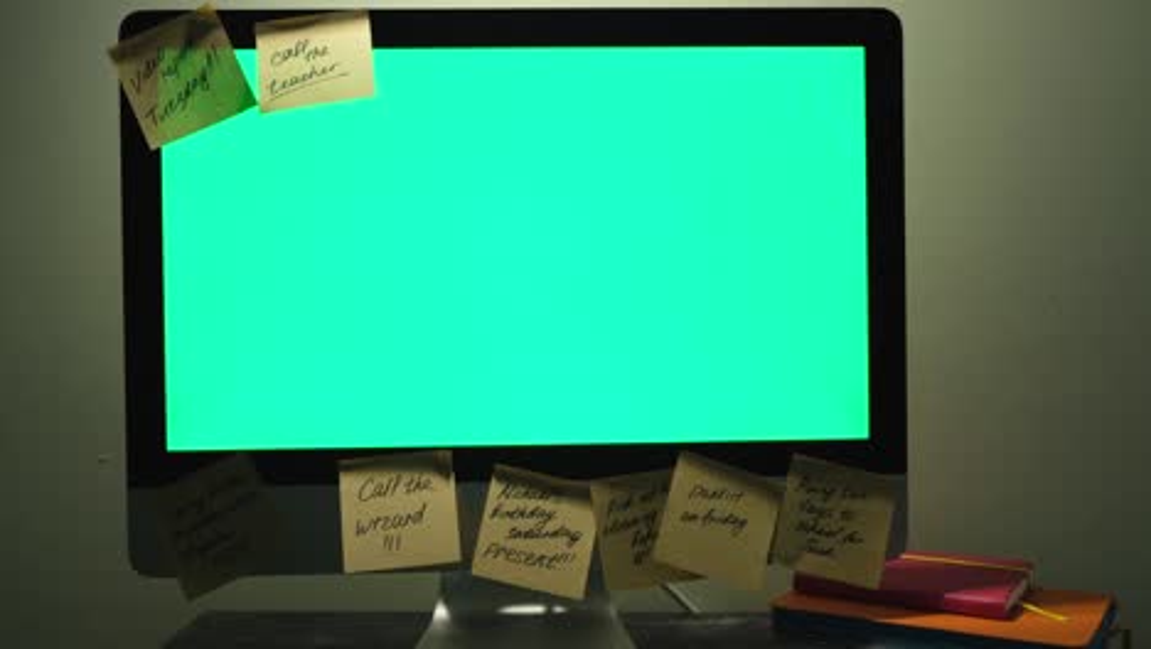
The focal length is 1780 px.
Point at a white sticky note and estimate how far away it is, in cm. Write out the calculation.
Position in the image: (719, 522)
Endpoints: (684, 453), (751, 588)
Size in the image = √((751 − 684)² + (588 − 453)²) = 151 px
Physical size ≈ 10.2 cm
Depth = focal length × physical size / size in the image = 1780 × 10.2 / 151 = 120.2 cm
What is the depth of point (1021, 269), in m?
1.47
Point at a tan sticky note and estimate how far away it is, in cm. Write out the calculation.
Position in the image: (217, 524)
Endpoints: (190, 598), (239, 456)
Size in the image = √((239 − 190)² + (598 − 456)²) = 150 px
Physical size ≈ 10.2 cm
Depth = focal length × physical size / size in the image = 1780 × 10.2 / 150 = 121.0 cm
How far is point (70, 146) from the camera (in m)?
1.44
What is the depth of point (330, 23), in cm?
119.2
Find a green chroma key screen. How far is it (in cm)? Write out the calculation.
Position in the image: (527, 254)
Endpoints: (168, 288), (862, 224)
Size in the image = √((862 − 168)² + (288 − 224)²) = 697 px
Physical size ≈ 47.2 cm
Depth = focal length × physical size / size in the image = 1780 × 47.2 / 697 = 120.5 cm
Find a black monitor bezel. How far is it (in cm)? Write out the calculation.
Position in the image: (549, 30)
Endpoints: (129, 288), (903, 207)
Size in the image = √((903 − 129)² + (288 − 207)²) = 778 px
Physical size ≈ 52.9 cm
Depth = focal length × physical size / size in the image = 1780 × 52.9 / 778 = 121.0 cm
